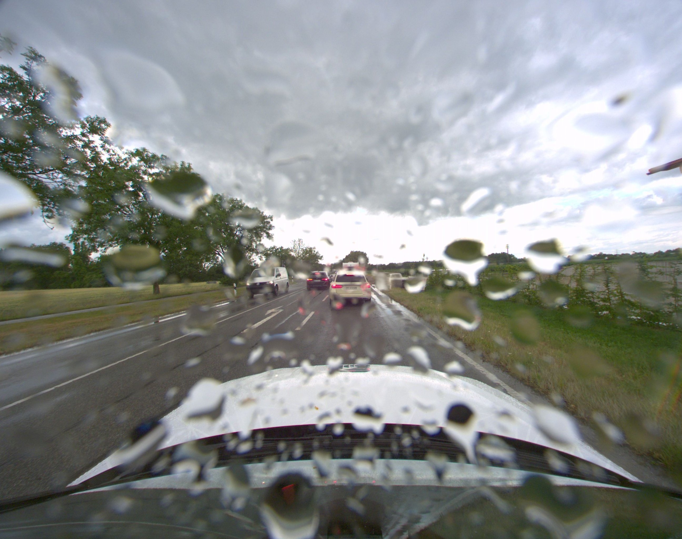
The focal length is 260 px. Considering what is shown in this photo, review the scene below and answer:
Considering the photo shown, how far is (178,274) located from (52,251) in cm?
3941

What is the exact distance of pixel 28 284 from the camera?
7337 cm

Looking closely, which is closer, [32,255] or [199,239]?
[199,239]

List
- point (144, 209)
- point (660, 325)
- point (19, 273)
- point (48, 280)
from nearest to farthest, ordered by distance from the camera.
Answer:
point (660, 325), point (144, 209), point (19, 273), point (48, 280)

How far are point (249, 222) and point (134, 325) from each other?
27.0 meters

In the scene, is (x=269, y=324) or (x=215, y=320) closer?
(x=269, y=324)

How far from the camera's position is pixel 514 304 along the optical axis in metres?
10.8

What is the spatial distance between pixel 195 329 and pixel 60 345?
117 inches

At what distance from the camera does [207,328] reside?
7.12 m

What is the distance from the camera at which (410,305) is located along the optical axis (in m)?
9.97

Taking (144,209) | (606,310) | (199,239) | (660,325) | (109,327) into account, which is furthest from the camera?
(199,239)

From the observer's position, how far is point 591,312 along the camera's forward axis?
7.77 meters

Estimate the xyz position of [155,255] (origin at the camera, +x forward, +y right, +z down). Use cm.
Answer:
(2286, -1708, -114)

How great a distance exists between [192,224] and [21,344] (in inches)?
720

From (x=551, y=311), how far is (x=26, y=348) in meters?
15.1

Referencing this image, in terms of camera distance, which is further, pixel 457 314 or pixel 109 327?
pixel 109 327

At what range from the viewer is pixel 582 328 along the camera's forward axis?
6.92 metres

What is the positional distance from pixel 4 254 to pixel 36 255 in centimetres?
1112

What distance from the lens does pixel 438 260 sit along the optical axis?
21.2 metres

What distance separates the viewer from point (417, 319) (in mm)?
7712

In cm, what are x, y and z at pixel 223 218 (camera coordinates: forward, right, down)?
(3172, -1522, -603)

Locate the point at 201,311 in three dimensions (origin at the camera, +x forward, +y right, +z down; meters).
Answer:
(10.97, -6.20, 1.86)

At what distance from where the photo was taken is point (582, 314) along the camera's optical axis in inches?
307
